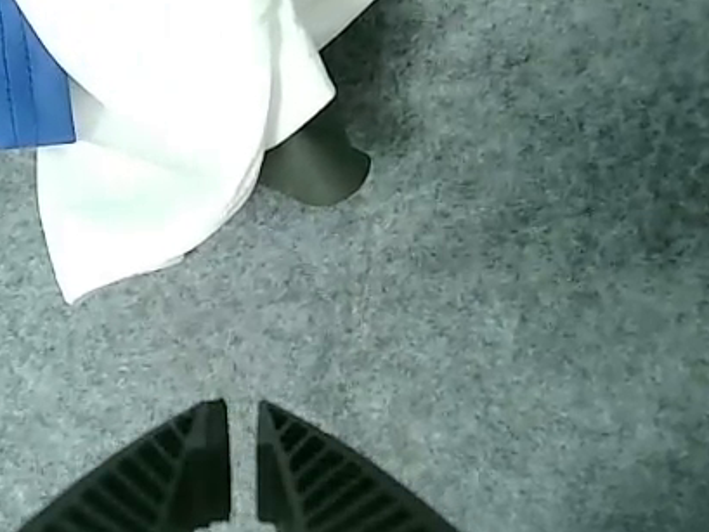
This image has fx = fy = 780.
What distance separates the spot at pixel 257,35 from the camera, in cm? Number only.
16.6
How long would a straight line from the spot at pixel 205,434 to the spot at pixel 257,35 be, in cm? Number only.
8.9
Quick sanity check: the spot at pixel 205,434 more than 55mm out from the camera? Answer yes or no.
yes
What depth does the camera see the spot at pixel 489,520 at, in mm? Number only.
232
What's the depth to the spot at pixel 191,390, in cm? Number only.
24.5
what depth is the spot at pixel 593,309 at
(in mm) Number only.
230
